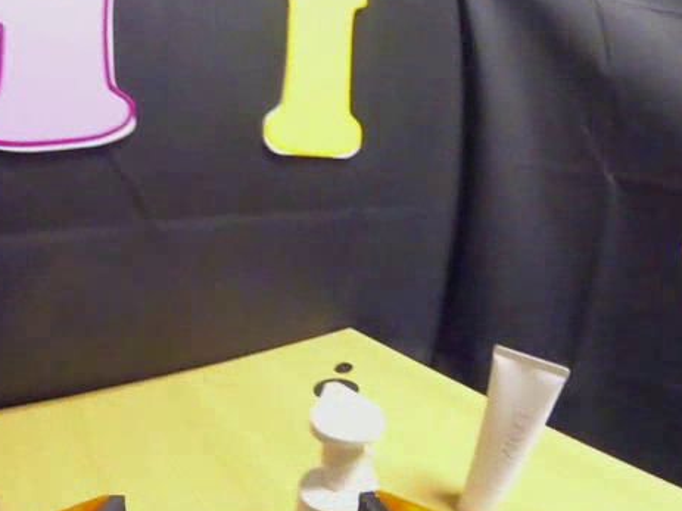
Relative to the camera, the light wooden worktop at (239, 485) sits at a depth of 15 inches.
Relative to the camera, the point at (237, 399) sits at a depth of 20 inches.
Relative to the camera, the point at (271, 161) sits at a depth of 20 inches.
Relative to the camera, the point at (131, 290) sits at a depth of 17 inches.
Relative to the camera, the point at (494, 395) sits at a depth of 13 inches.
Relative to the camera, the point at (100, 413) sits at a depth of 17 inches.
